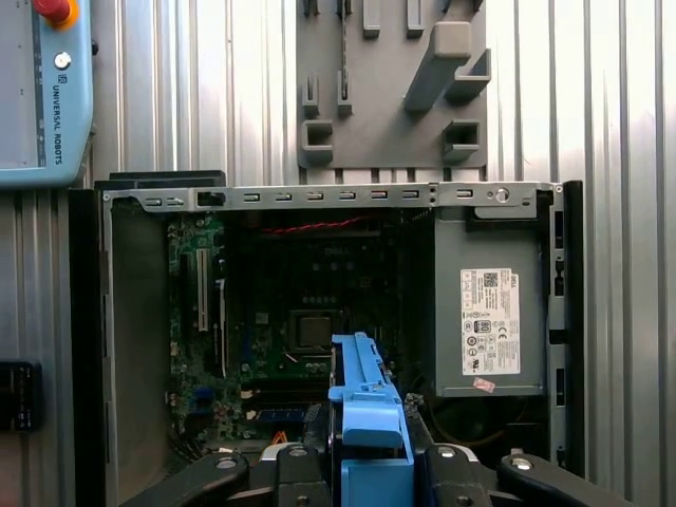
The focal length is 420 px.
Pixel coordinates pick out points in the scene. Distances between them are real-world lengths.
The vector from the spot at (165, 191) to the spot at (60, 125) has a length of 0.226m.
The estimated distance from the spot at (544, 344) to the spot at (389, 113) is 0.282m.
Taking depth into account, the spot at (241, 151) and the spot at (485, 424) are 0.398m apart.
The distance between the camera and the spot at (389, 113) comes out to 0.452m.
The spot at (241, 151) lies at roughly 0.459m from the camera.
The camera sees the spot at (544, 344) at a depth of 0.302m.
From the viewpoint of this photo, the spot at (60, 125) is 0.419m away.
